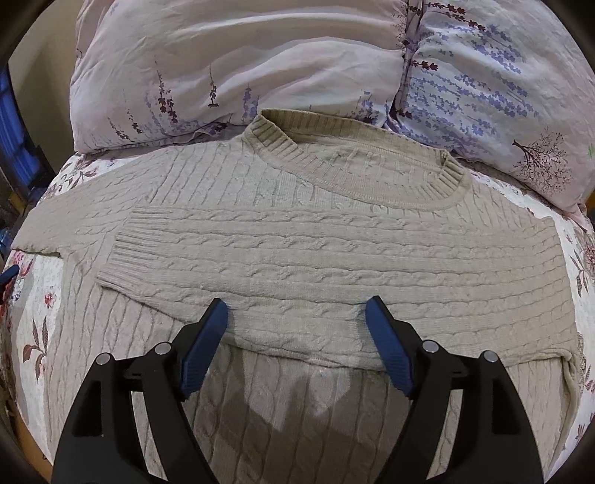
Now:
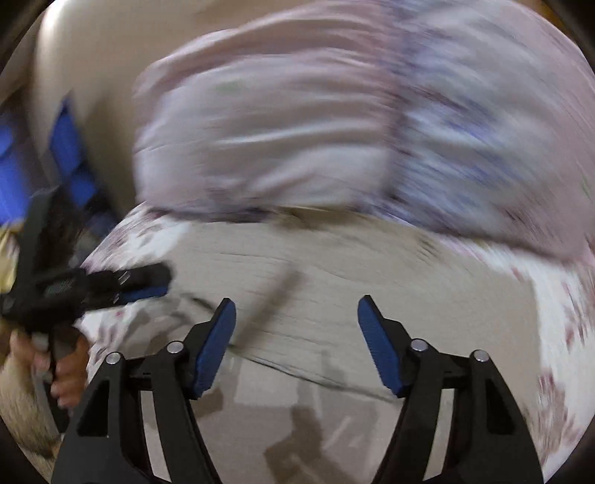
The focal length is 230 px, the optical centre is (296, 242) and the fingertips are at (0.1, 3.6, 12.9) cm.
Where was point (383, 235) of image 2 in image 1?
[398, 153]
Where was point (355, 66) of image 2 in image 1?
out of view
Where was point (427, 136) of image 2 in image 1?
[445, 48]
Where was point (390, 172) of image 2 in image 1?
[405, 81]
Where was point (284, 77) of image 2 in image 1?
out of view
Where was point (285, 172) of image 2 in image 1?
[271, 65]
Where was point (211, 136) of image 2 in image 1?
[167, 27]
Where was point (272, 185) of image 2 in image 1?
[251, 84]
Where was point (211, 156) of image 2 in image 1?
[165, 53]
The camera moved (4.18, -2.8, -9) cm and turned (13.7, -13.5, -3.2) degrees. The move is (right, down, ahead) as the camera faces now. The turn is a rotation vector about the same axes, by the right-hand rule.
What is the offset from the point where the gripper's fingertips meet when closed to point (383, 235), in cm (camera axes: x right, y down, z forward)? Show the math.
In image 1: (398, 153)
Lens distortion: too large to triangulate
Estimated depth ≈ 27.0 cm
Right of the camera ≈ 10.7 cm
Down from the camera ≈ -0.8 cm
From the fingertips = (right, down, depth) - fingertips = (10.7, -0.8, 27.0) - (0.1, 3.6, 12.9) = (10.6, -4.4, 14.1) cm
Between the fingers? no
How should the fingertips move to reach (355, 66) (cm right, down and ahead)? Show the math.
In image 1: out of view, so can't triangulate
Estimated depth ≈ 21.0 cm
Right of the camera ≈ 7.1 cm
Down from the camera ≈ -21.2 cm
From the fingertips = (right, down, depth) - fingertips = (7.1, -21.2, 21.0) - (0.1, 3.6, 12.9) = (7.0, -24.8, 8.1) cm
Between the fingers? no
